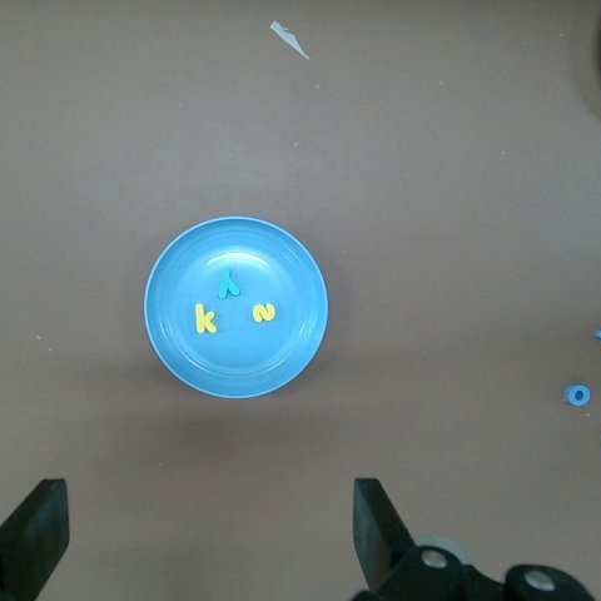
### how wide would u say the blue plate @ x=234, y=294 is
19.8cm

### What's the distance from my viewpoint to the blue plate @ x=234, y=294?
53.8cm

